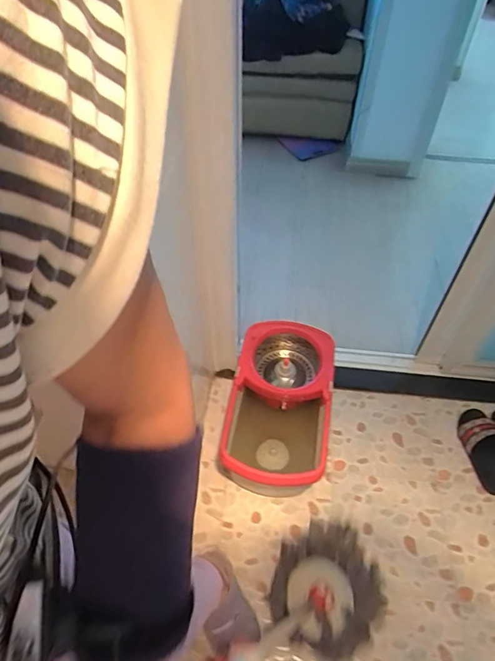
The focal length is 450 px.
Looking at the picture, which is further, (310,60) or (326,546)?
(310,60)

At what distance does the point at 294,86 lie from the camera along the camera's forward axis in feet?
8.097

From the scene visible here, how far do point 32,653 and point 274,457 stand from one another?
99.1cm

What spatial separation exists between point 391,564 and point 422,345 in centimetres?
107.1

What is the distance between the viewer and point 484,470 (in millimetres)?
1266

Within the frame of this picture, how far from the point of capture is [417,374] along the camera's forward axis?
59.13 inches

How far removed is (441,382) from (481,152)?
48.99 inches

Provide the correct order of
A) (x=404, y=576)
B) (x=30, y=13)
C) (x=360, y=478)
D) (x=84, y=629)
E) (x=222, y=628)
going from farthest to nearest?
(x=360, y=478)
(x=404, y=576)
(x=222, y=628)
(x=84, y=629)
(x=30, y=13)

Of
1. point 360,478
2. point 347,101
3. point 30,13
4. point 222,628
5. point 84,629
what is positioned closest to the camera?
point 30,13

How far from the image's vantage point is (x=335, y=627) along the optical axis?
3.458 feet

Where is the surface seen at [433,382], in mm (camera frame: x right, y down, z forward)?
(609, 169, 1483)

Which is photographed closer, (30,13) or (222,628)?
(30,13)

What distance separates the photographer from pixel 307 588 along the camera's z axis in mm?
1050

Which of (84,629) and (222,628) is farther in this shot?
(222,628)

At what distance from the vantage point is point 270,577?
3.784ft

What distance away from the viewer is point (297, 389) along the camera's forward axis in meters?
1.213

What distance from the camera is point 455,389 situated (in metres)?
1.477

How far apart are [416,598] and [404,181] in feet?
6.006

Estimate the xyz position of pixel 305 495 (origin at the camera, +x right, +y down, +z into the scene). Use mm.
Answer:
(165, 464, 1277)

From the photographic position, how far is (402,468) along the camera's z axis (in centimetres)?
131.2

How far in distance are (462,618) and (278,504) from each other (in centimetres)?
50.5

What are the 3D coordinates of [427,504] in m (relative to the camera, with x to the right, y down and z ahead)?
(0.497, 0.479, 1.248)

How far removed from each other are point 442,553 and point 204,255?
0.967 meters
